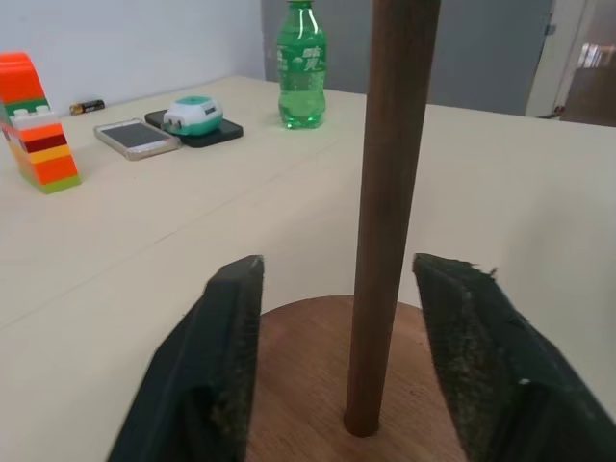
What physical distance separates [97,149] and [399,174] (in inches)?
17.65

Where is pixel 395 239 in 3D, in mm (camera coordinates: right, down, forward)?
(21, 2, 93)

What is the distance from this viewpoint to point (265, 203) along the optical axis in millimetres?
318

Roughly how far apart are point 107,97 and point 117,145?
23.2 centimetres

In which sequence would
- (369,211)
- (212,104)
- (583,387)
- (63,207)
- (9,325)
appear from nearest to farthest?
(583,387)
(369,211)
(9,325)
(63,207)
(212,104)

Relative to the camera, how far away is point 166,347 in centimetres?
6.9

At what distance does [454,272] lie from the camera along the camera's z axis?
85 mm

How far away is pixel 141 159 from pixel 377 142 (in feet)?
1.271

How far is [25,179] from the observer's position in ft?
1.179

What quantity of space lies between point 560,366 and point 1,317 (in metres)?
0.260

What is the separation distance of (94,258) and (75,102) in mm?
428

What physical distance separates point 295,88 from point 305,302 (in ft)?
1.108

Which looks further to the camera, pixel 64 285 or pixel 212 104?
pixel 212 104

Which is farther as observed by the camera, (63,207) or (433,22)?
(63,207)

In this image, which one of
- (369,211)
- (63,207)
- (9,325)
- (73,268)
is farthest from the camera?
(63,207)

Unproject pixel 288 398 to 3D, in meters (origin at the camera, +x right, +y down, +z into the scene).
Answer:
(-0.008, 0.066, 0.150)

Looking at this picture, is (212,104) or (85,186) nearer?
(85,186)

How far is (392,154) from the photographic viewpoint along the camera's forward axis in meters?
0.082

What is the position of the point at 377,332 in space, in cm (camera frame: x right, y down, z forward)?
(2.0, 2.9, 11.2)

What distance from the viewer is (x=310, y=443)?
13.5cm

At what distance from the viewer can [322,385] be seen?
15.5cm

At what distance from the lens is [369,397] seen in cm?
12.9

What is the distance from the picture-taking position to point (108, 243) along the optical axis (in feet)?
0.886
